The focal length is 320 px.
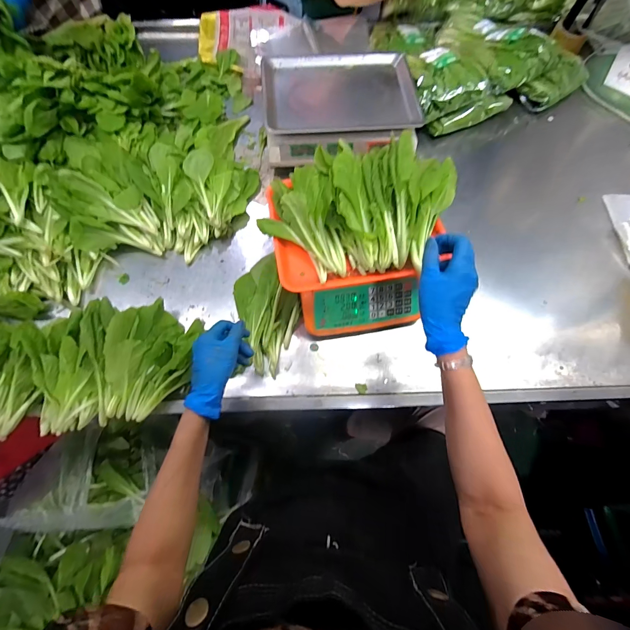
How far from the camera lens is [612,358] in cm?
60.3

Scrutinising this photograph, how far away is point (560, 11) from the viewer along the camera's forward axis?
0.932 metres

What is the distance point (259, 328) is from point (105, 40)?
89.5cm

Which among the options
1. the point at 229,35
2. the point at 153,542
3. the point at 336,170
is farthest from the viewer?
the point at 229,35

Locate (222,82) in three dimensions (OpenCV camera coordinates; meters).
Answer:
(-0.242, -0.609, 0.842)

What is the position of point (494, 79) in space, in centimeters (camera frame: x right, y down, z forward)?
(42.5, -55.6, 75.8)

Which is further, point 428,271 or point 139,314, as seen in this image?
point 139,314

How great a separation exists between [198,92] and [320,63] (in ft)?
1.057

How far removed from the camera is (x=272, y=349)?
0.579 meters

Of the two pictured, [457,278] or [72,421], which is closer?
[457,278]

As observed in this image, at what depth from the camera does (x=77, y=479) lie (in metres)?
0.595

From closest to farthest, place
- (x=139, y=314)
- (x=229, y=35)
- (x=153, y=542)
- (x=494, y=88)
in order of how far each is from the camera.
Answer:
(x=153, y=542) < (x=139, y=314) < (x=494, y=88) < (x=229, y=35)

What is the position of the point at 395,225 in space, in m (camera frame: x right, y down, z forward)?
(0.127, -0.142, 0.508)

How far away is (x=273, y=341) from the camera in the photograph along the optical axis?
1.914ft

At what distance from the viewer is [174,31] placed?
0.967 metres

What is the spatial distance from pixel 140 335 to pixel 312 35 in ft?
3.118

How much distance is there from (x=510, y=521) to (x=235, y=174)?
73.5 centimetres

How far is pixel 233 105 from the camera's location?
83.9 centimetres

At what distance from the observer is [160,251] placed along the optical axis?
0.665m

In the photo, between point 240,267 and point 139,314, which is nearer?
point 139,314

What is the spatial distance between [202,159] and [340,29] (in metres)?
0.657

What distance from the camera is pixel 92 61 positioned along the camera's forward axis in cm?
84.4

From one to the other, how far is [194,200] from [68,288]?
300mm
